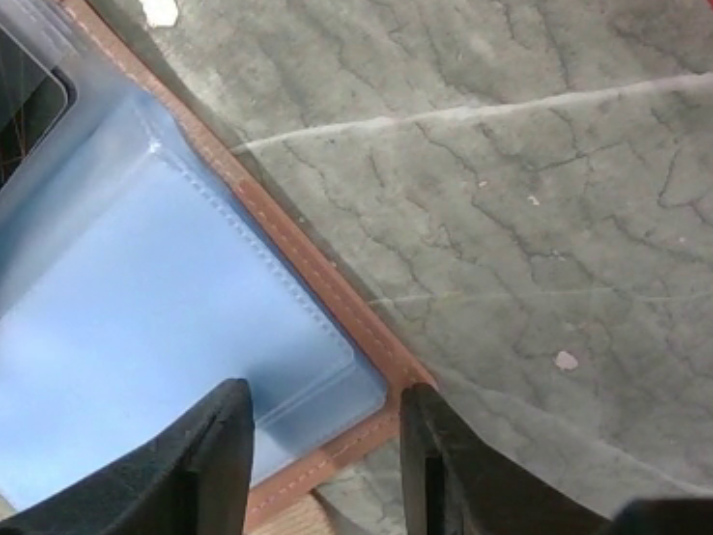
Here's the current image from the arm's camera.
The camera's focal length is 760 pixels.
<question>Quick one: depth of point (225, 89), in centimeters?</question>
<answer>13.7 centimeters</answer>
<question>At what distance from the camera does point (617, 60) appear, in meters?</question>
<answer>0.122 meters</answer>
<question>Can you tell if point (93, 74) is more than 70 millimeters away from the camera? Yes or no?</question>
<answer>yes</answer>
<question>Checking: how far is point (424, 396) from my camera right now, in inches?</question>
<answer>5.1 inches</answer>
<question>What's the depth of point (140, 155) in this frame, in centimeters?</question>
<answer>13.6 centimeters</answer>
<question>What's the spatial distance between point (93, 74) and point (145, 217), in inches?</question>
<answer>1.0 inches</answer>
